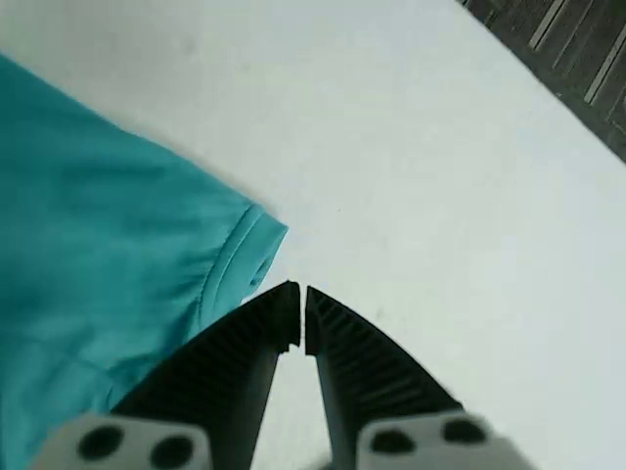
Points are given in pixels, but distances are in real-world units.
I'm wondering how far point (x=507, y=172) is from point (x=587, y=407).
Approximately 19.5 cm.
How far into the scene is point (x=286, y=45), counting from the camera?
The depth is 28.4 cm.
How far off is point (x=286, y=45) from point (x=164, y=154)?
About 10.5 cm, straight-line.
What depth would a depth sensor at the camera report for point (x=74, y=77)?
Roughly 24.9 cm.
